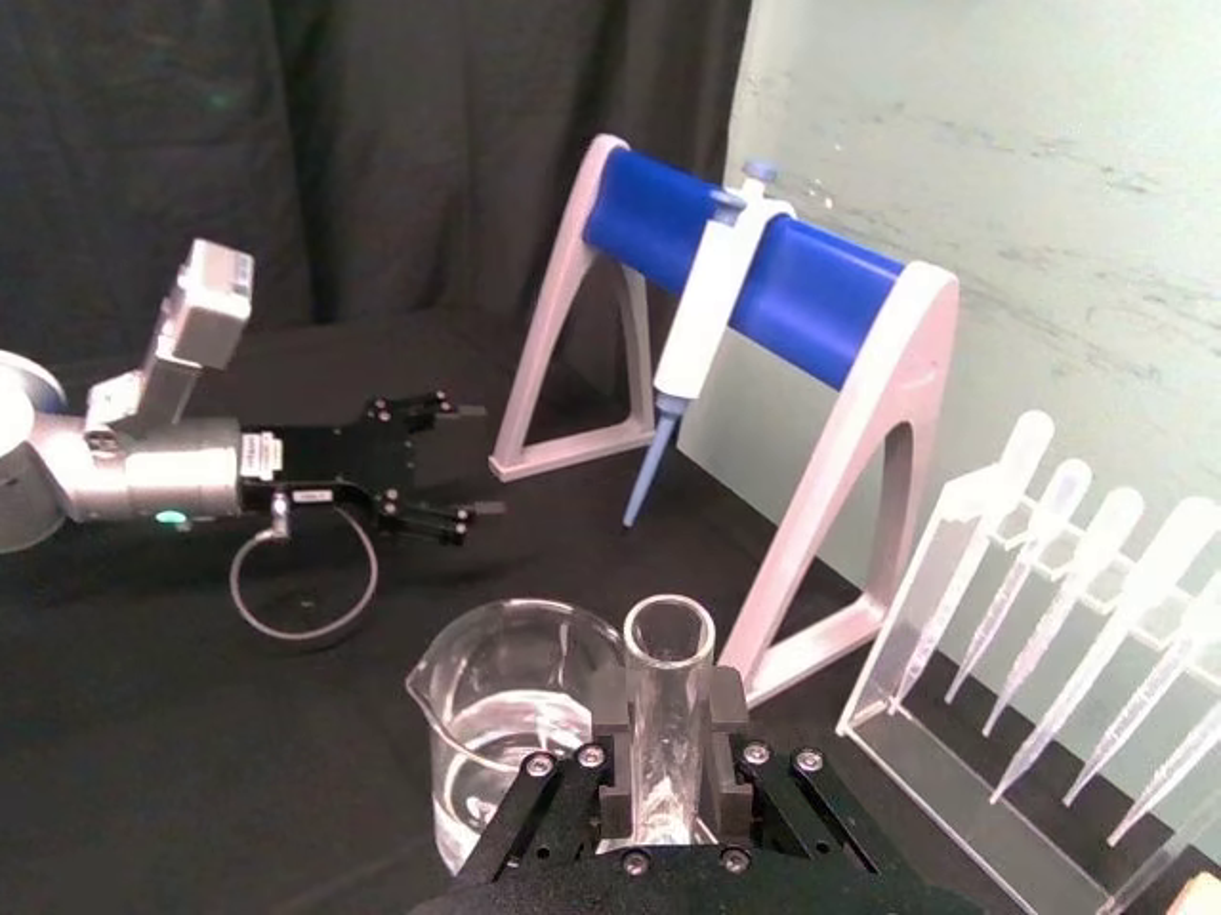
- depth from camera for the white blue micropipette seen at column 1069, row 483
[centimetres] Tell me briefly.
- Close to 32.6 centimetres.
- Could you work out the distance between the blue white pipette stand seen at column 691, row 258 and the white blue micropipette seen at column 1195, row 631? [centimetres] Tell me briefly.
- They're about 32.1 centimetres apart.
